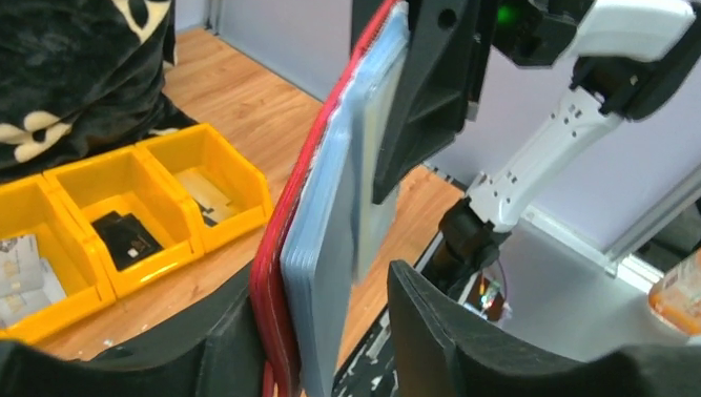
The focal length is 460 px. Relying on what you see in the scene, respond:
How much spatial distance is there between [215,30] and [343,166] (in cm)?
110.1

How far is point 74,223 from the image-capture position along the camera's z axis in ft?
1.636

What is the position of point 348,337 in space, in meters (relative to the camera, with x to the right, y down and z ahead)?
(-0.003, 0.183, 0.593)

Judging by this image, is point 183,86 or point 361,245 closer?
point 361,245

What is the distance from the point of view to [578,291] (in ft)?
2.611

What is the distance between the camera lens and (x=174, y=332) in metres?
0.081

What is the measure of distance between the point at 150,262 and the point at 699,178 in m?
0.828

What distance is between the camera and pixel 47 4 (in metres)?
0.504

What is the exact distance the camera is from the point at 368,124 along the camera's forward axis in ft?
0.487

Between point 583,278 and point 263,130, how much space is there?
639 millimetres

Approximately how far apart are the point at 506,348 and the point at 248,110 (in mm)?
845

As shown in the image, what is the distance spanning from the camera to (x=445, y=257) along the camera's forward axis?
2.239ft

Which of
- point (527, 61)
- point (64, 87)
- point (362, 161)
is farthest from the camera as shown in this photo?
point (64, 87)

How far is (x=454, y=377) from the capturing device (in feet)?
0.234

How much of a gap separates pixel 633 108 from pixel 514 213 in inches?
6.97

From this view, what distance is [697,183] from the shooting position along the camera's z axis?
74.4cm

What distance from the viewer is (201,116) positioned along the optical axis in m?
0.813

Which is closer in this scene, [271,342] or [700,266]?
[271,342]

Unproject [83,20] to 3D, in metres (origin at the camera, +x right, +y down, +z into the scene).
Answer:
(-0.322, -0.215, 0.532)

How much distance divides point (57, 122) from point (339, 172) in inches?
22.99

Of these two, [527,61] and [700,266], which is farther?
[700,266]

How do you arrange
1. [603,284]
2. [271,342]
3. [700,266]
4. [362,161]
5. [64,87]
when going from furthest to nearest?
[603,284] > [700,266] > [64,87] > [362,161] > [271,342]

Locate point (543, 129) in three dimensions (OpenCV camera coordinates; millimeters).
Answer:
(232, -83, 557)
